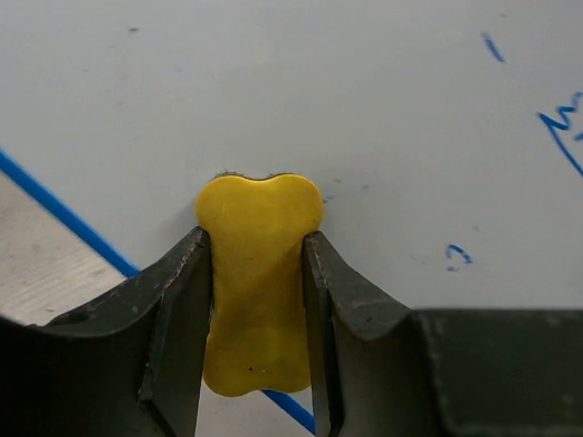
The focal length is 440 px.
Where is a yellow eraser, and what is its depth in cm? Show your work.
Position in the image: (257, 221)
Endpoints: (259, 180), (263, 388)
Size in the image = sqrt((263 - 259)^2 + (388 - 180)^2) = 208 px
True size ≈ 6.6 cm
Depth = focal length * true size / size in the image = 440 * 6.6 / 208 = 14.0 cm
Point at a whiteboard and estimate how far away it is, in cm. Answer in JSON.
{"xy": [441, 68], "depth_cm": 14.5}
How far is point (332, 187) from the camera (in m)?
0.150
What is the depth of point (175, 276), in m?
0.101
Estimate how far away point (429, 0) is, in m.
0.143
